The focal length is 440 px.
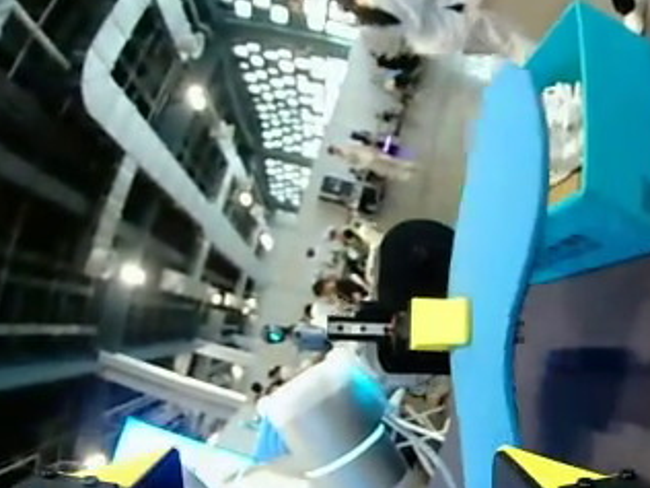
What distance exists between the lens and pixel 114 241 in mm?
6503

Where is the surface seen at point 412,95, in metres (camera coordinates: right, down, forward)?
(1.471, -2.577, 7.069)

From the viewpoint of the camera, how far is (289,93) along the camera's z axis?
24.925 ft

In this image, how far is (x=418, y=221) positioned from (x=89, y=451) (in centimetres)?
772.6

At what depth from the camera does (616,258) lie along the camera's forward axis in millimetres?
445

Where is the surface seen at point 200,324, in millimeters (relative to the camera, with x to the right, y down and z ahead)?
(-2306, 1442, 7674)

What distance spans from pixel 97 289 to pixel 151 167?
7.068 feet

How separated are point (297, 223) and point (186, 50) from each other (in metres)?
3.600

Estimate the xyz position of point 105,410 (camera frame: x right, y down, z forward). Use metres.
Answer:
(-3.827, 2.759, 6.394)

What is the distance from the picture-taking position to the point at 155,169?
6.759m

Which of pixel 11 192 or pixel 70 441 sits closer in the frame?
pixel 11 192

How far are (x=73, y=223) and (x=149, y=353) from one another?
297.7cm

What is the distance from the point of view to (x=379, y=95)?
7.057 m

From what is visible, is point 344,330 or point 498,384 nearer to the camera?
point 498,384

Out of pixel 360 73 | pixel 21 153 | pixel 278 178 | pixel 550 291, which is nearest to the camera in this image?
pixel 550 291

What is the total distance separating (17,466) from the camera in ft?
14.474

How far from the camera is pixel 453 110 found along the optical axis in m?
4.887

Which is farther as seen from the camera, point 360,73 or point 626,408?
point 360,73

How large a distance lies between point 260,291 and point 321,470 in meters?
7.251

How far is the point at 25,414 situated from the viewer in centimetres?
471.5

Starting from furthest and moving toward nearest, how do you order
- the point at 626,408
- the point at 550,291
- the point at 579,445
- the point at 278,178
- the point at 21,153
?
the point at 278,178 > the point at 21,153 > the point at 550,291 > the point at 579,445 > the point at 626,408

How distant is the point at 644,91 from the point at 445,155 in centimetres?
457.7

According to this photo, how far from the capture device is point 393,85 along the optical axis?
6904 millimetres
